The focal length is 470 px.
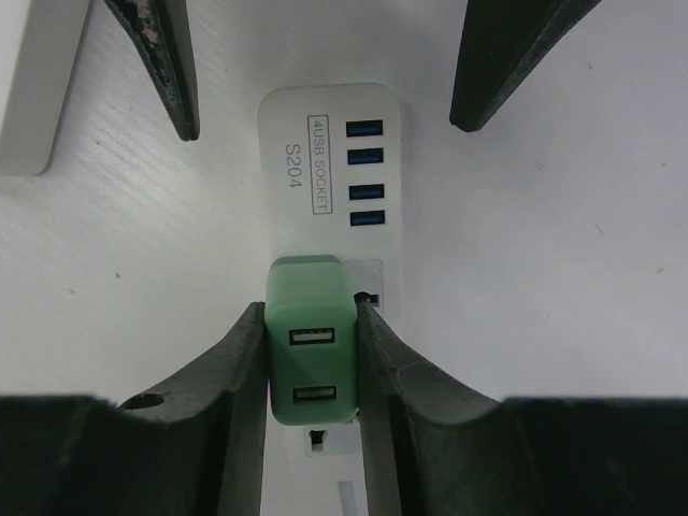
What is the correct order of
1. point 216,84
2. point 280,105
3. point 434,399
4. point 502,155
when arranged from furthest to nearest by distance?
point 502,155 → point 216,84 → point 280,105 → point 434,399

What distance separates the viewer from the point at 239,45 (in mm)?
175

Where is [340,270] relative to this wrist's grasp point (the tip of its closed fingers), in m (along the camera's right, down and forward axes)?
(0.009, -0.013, 0.000)

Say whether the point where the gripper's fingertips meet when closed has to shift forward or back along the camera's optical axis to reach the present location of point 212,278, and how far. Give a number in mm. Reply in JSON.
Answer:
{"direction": "forward", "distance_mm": 47}

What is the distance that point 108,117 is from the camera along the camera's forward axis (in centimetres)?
17.4

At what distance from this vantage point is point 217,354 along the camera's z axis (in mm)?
98

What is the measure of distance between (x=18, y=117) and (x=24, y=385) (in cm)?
12.0

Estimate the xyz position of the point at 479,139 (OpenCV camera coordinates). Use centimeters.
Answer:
(5.7, -5.0, 19.8)

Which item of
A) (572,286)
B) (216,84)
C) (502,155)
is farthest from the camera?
(572,286)

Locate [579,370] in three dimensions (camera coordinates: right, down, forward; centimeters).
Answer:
(11.7, 5.6, 23.6)

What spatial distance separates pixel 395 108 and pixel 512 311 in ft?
0.378

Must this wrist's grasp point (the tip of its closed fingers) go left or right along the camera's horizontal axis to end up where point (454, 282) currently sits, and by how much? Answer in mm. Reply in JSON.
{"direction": "right", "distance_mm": 60}

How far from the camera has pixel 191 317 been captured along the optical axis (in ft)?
0.656

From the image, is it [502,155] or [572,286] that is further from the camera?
[572,286]

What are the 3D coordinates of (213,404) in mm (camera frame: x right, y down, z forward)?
(-20, 22, 70)

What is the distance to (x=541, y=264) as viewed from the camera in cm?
21.8

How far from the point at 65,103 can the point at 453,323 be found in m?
0.187

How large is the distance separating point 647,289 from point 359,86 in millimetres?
173

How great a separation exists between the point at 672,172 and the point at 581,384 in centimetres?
10.8

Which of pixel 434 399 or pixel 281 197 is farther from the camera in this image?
pixel 281 197

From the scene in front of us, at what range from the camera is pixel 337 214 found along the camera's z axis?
0.167m

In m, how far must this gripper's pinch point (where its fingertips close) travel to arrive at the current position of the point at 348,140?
0.060

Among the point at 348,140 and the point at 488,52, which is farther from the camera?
the point at 348,140

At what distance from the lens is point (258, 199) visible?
0.626 feet

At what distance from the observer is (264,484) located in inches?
3.79

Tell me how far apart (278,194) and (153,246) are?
0.215 ft

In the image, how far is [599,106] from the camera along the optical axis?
0.663 ft
